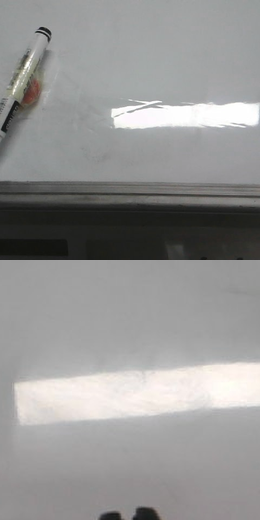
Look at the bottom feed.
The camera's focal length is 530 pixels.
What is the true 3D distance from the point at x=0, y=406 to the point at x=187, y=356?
76 mm
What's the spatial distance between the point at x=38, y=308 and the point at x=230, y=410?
90 mm
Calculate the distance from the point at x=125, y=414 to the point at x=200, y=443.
31 mm
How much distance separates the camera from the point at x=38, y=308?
225 mm
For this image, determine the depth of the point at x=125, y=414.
204 mm
